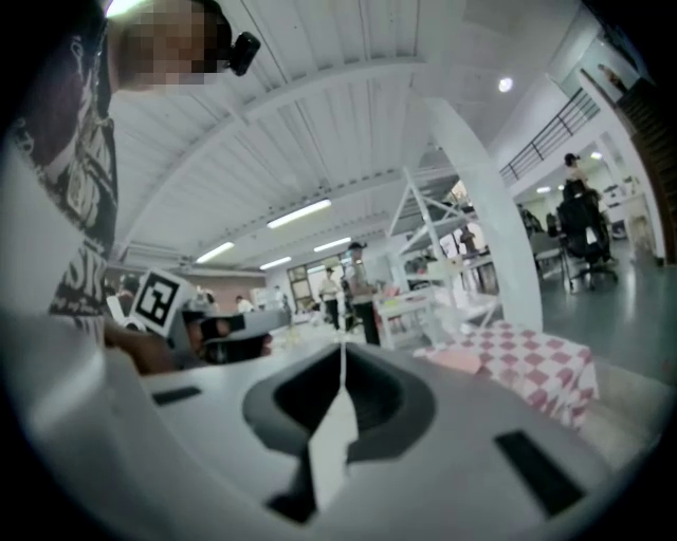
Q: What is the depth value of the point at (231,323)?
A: 0.16 m
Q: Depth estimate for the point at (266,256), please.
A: 4.72 m
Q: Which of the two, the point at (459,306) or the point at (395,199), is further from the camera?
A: the point at (395,199)
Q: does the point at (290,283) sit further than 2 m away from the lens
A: yep
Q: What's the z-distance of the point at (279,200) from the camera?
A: 2.62 m
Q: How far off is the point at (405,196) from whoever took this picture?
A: 1.43 m
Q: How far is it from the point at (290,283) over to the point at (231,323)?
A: 5.05 m
